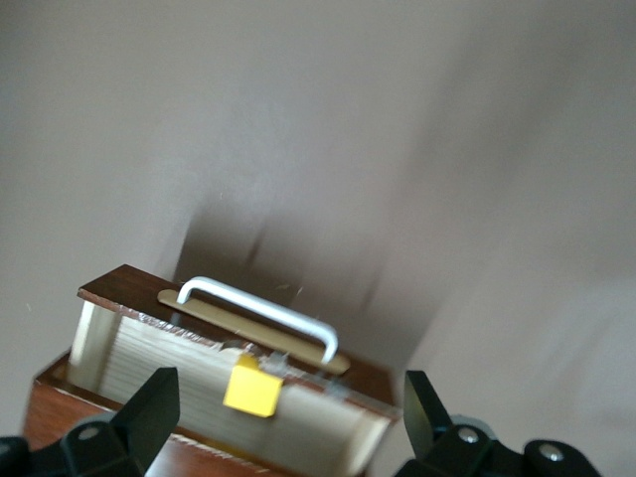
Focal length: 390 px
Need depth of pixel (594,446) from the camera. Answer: About 0.57 m.
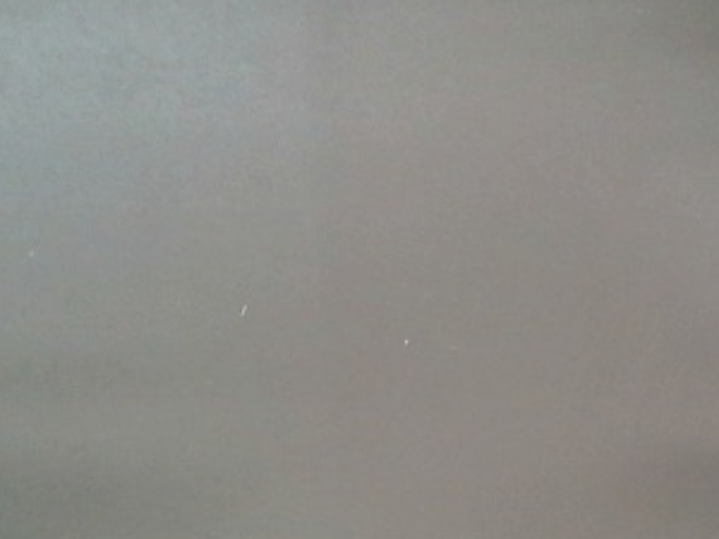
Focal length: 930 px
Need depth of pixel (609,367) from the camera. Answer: About 0.54 m.
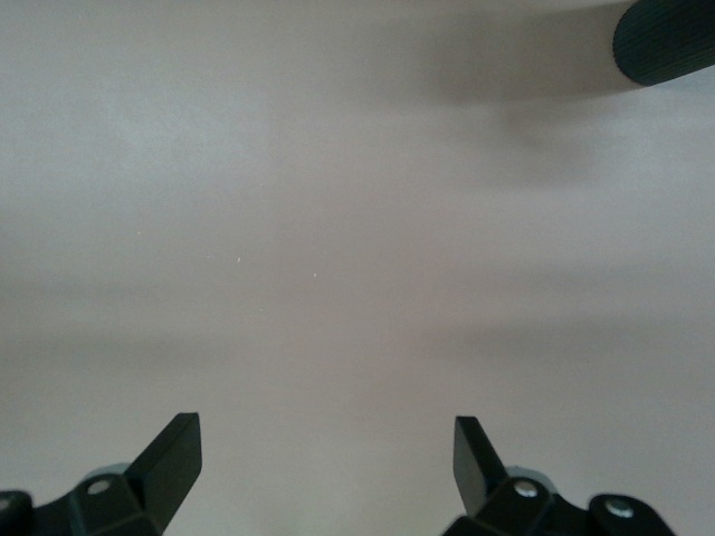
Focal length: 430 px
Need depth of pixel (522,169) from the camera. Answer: About 0.52 m.
